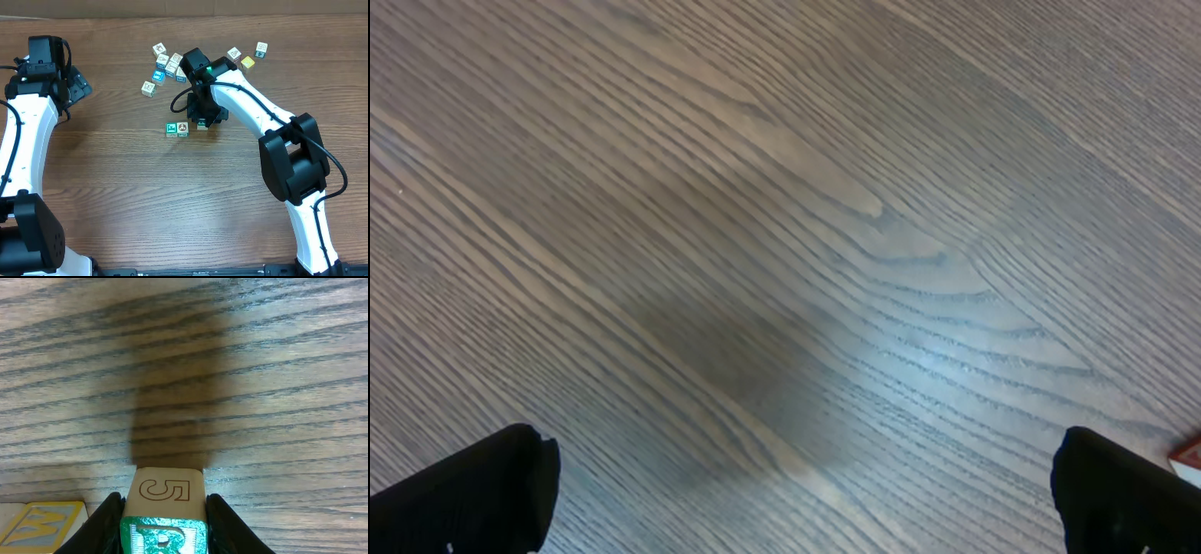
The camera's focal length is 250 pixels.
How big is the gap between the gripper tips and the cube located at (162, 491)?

approx. 0.6 cm

